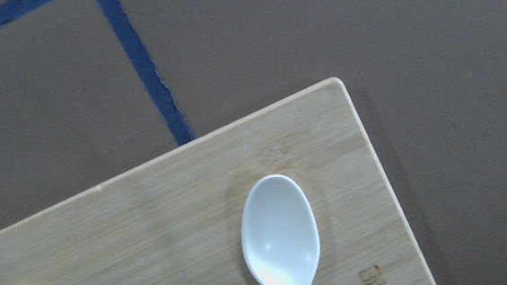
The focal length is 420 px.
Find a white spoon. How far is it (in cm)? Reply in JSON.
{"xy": [280, 238], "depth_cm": 18.3}
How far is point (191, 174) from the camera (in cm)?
18.7
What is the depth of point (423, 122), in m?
0.208
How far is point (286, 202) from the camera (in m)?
0.184
